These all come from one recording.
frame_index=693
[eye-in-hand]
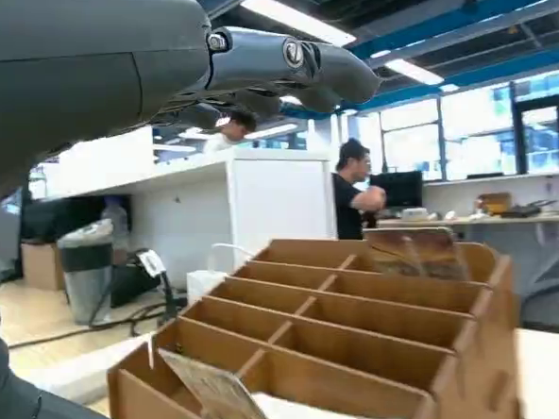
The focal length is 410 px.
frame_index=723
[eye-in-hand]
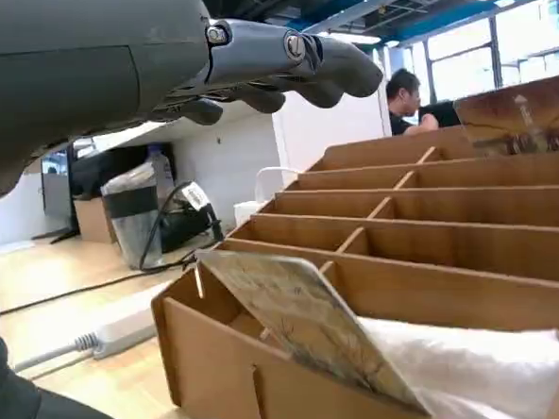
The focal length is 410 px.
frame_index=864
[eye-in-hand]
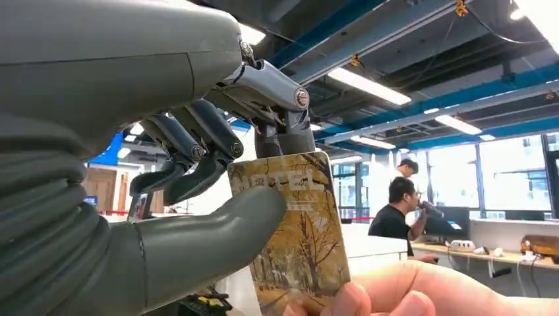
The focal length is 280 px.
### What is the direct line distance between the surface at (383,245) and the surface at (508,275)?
199.2 centimeters.

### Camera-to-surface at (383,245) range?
38.9 centimeters.

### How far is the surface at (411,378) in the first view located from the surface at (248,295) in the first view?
13.9 centimeters.

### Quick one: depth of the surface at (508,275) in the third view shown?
177.7 centimeters.

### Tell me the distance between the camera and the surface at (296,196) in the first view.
58.7 centimeters.

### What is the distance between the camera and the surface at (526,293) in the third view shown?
169.7 centimeters.

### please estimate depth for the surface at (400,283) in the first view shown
23.3 centimeters.

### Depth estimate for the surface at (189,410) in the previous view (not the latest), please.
22.7 centimeters.

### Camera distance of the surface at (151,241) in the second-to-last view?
63.9 centimeters.

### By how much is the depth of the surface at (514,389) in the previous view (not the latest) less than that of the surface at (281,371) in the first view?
11.0 centimeters.

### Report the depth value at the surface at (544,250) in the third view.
175.5 centimeters.

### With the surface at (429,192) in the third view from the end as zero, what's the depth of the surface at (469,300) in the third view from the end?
-240.0 centimeters.

